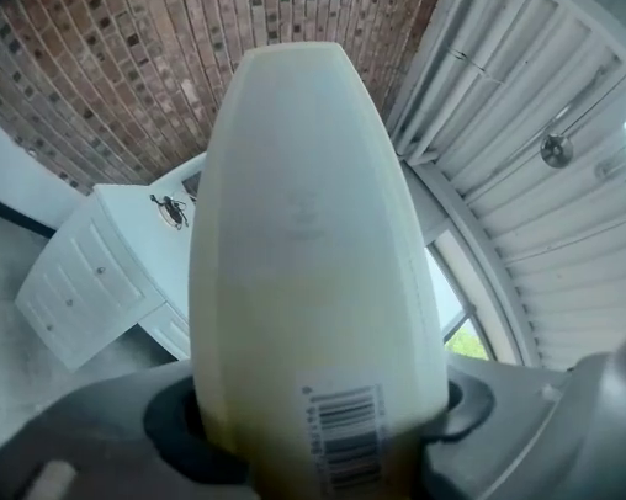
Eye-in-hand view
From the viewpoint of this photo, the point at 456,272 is 1.63 m away.
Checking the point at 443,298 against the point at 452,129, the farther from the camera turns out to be the point at 443,298.
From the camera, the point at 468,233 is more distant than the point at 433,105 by 0.42 m.
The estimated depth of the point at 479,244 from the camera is 1.35 m.
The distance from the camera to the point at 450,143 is 1.32 m.
